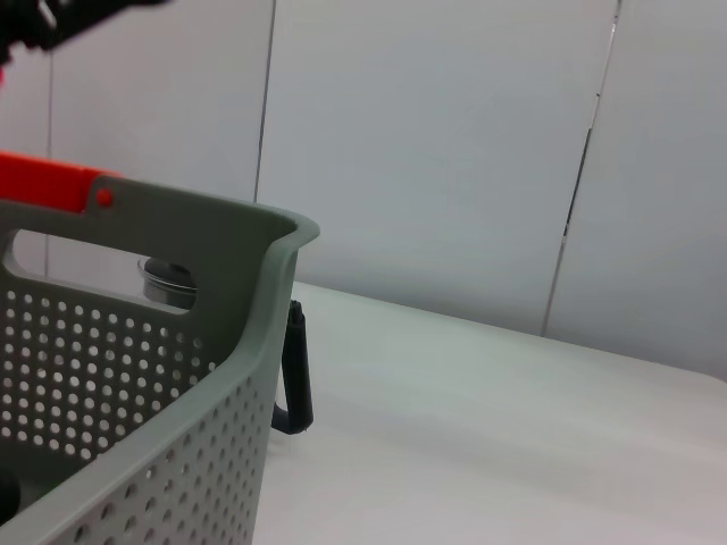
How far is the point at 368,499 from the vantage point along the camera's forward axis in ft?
1.47

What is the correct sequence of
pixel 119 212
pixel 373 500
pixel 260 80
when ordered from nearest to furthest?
pixel 119 212 → pixel 373 500 → pixel 260 80

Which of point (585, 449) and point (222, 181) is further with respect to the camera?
point (222, 181)

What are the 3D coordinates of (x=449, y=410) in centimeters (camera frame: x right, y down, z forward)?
(8.0, 11.4, 59.3)

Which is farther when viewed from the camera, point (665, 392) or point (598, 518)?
point (665, 392)

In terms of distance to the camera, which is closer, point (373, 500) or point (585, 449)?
point (373, 500)

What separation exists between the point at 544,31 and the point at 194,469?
27.12 inches

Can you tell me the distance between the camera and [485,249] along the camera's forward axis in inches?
33.14

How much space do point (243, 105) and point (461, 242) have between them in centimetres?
31.5

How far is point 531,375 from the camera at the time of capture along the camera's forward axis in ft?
2.30

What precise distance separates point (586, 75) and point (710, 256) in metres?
0.25

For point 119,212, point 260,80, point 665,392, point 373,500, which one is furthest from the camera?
point 260,80

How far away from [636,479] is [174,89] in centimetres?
65.2

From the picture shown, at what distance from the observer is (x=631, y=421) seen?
630 mm

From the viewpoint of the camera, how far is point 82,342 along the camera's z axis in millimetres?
369

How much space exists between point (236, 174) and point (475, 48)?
12.79 inches

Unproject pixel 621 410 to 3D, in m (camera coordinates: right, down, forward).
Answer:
(0.248, 0.124, 0.650)

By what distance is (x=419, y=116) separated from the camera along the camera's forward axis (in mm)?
821

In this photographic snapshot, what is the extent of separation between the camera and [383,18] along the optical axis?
803 millimetres

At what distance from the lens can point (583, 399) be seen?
0.66 meters

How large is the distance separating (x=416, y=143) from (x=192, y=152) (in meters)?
0.28

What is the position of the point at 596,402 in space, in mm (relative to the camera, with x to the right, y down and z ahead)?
(228, 119, 658)

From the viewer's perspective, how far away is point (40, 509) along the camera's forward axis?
0.496 feet
